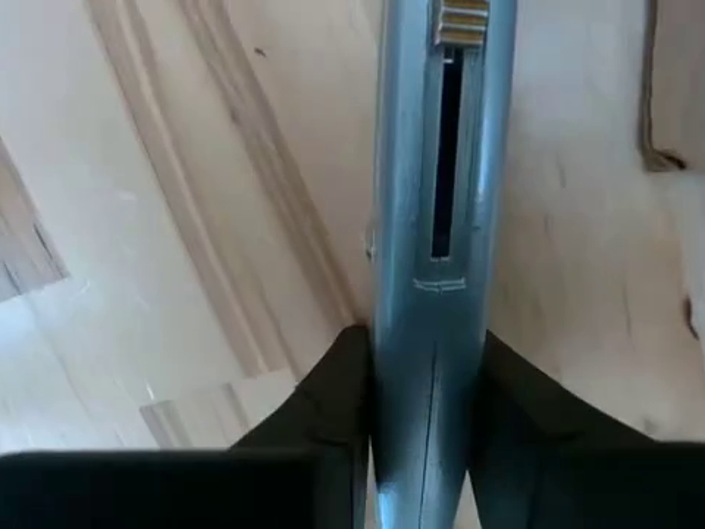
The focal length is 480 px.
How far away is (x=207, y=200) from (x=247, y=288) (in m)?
0.021

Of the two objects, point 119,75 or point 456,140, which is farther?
point 119,75

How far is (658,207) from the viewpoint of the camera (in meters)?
0.088

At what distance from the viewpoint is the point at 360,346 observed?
0.093 m

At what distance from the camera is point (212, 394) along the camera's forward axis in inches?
4.54

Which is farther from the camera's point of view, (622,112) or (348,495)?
(622,112)

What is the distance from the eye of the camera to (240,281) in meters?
0.106

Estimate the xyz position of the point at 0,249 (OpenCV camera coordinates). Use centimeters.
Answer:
(-8.2, -0.4, 11.3)

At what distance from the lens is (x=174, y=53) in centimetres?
9.4

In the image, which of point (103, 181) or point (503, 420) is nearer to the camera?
point (503, 420)

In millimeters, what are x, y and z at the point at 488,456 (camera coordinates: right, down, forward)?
(22, 31, 75)

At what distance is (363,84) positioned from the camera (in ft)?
0.296

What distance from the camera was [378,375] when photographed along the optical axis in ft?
0.268

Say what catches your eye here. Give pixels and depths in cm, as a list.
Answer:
- grey-blue utility knife (432, 221): 7.3 cm

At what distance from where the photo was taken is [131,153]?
10.2 centimetres

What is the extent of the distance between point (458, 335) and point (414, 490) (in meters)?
0.030

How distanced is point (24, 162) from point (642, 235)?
13.0 cm
